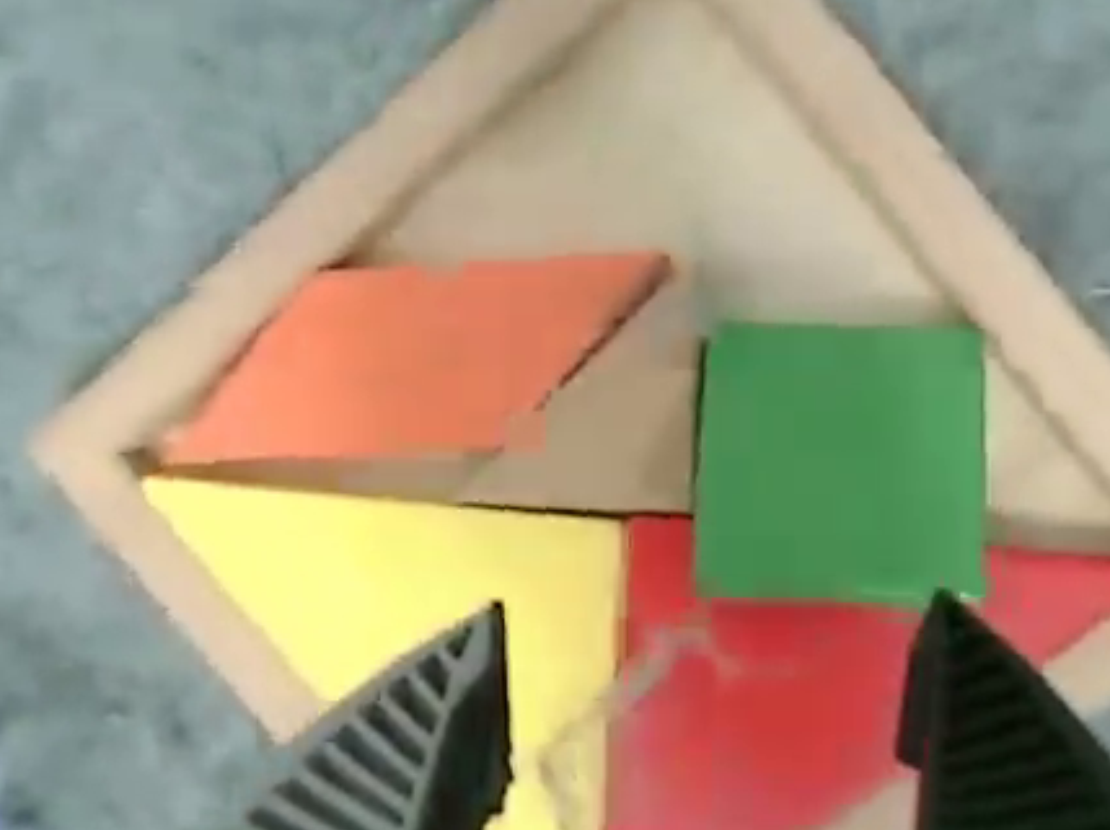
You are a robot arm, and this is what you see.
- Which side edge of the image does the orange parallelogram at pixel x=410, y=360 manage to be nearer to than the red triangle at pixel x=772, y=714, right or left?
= left
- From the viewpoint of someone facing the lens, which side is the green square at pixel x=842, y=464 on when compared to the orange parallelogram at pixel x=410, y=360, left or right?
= left
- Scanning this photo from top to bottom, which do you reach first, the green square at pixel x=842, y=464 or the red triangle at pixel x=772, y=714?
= the green square
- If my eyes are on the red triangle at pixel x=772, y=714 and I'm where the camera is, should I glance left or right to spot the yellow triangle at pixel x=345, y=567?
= left
